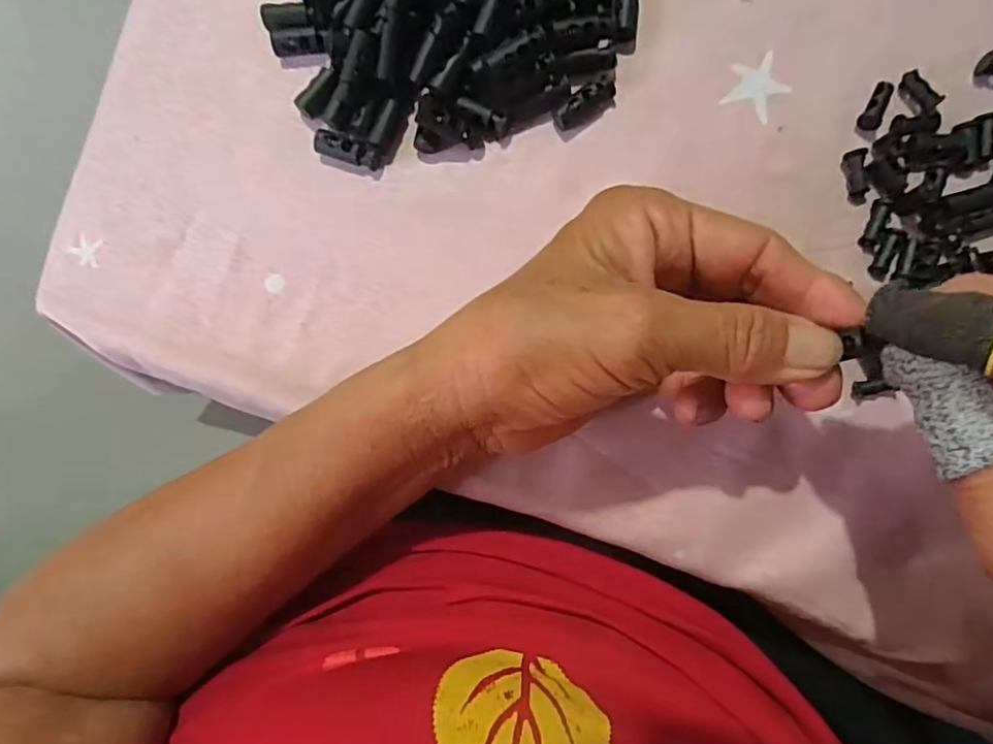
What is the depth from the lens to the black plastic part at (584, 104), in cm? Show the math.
Edges: (553, 123), (615, 86)
Physical span parallel to the image plane: about 2.8 cm
Span in pixels = sqrt((615 - 553)^2 + (123 - 86)^2) = 72 px
Focal length: about 600 px
Depth = focal length * physical span / span in pixels = 600 * 2.8 / 72 = 23.3 cm
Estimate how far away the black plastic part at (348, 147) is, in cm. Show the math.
Edges: (313, 146), (384, 163)
Physical span parallel to the image plane: about 2.8 cm
Span in pixels = sqrt((384 - 313)^2 + (163 - 146)^2) = 73 px
Depth = focal length * physical span / span in pixels = 600 * 2.8 / 73 = 23.0 cm
